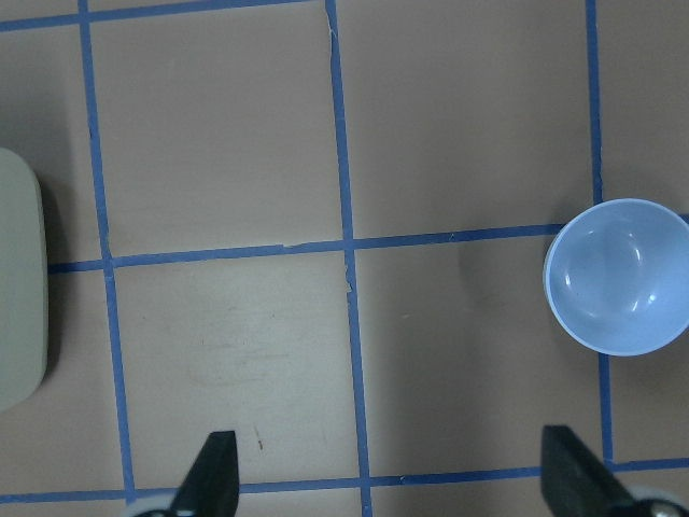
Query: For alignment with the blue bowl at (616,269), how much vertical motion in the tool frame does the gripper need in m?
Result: Up 0.013 m
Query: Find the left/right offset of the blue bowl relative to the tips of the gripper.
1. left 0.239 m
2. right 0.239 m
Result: 2. right 0.239 m
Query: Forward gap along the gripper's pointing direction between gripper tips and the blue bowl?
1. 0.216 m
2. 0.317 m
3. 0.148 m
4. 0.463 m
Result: 2. 0.317 m
